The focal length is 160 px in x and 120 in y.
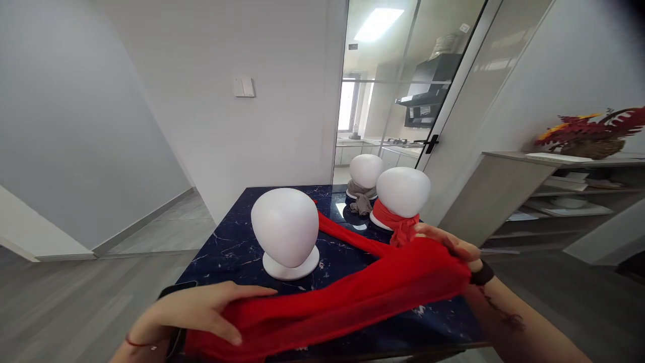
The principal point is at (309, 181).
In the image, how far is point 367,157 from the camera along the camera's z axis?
2.395 feet

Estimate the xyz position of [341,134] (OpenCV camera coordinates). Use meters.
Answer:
(0.671, -1.324, 3.283)

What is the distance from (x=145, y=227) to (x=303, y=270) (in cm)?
204.4

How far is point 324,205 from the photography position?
725 millimetres

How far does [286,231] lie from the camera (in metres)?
0.32

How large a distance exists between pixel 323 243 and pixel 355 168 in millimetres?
462

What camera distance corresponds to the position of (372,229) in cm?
58.4

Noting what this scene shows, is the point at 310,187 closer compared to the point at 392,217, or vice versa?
the point at 392,217

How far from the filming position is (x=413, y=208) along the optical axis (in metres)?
0.49

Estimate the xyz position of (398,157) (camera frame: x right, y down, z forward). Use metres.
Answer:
(1.266, -0.471, 2.227)

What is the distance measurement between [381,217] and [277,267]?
408mm

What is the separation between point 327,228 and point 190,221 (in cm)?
191.2

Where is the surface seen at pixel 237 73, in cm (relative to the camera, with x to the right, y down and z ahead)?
(-29.0, -58.0, 62.9)

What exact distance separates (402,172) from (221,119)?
0.80 m

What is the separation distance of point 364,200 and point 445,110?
1.01 meters

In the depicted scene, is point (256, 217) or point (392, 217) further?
point (392, 217)

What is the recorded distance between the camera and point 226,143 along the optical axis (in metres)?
0.76

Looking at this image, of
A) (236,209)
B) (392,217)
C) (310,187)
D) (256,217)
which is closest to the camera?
(256,217)

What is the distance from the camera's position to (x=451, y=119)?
3.382ft

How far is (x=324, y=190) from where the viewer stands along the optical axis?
35.44 inches

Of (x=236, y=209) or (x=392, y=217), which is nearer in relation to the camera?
(x=392, y=217)

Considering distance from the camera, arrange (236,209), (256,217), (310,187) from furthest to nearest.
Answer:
1. (310,187)
2. (236,209)
3. (256,217)

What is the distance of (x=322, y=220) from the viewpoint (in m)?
0.61
